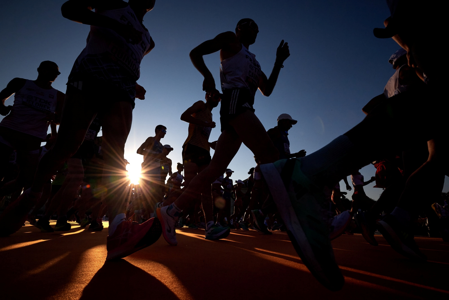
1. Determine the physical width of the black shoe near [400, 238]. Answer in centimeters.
10.7 centimeters or so.
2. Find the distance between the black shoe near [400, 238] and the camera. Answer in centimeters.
109.0 centimeters or so.
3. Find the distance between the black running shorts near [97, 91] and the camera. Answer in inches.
The camera is 47.3 inches from the black running shorts near [97, 91].
